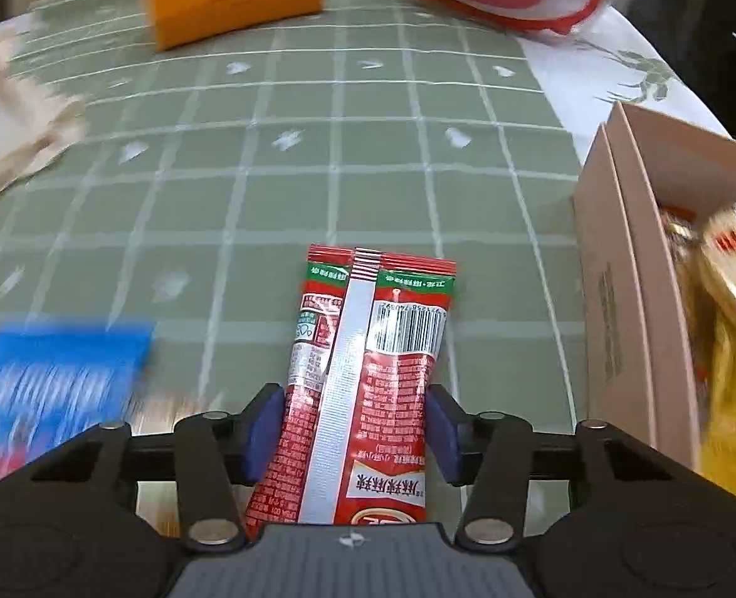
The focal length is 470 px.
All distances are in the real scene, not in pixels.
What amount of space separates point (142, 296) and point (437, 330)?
0.434ft

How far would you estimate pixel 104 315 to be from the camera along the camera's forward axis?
19.2 cm

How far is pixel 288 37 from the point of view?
33.2 centimetres

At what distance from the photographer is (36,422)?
0.148 meters

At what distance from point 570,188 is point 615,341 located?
115 mm

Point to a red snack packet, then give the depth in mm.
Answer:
(365, 362), 154 mm

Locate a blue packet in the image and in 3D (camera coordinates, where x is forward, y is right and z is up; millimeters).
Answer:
[52, 387], at (158, -129, -38)

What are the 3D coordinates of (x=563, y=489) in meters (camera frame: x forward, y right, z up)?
(0.150, 0.072, -0.070)

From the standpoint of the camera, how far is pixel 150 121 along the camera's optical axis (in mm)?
272

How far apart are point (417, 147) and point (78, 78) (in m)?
0.301

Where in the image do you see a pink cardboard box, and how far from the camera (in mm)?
[621,261], 165 mm

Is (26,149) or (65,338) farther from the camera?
(26,149)

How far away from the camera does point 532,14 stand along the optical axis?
0.330m

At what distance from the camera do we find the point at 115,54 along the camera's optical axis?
1.091 feet

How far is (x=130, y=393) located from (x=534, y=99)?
0.301 meters

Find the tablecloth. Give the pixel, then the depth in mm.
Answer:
(346,142), 258 mm

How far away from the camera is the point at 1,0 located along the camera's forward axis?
0.917 m

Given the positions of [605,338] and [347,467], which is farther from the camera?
[605,338]

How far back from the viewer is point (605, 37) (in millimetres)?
355

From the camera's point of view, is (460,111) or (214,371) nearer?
(214,371)

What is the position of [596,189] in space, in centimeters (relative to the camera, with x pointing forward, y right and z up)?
(20.2, 11.0, 5.2)
